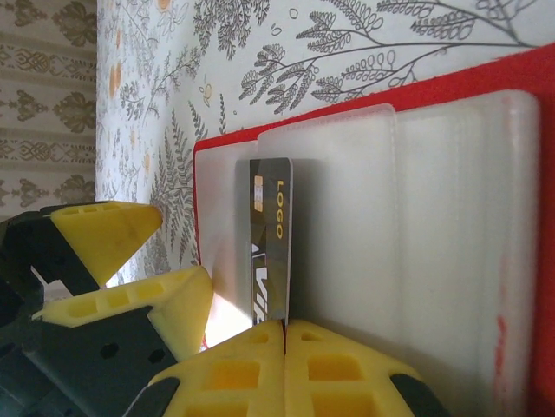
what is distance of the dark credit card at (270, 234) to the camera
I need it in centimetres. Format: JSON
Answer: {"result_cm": 10.6}
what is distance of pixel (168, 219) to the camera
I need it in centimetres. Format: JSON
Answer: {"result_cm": 23.1}
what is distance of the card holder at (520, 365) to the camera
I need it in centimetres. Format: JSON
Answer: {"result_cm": 5.9}
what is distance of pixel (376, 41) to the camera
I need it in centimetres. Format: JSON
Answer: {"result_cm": 8.6}
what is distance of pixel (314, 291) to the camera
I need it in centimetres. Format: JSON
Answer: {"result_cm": 10.4}
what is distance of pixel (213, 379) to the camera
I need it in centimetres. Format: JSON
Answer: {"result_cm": 7.0}
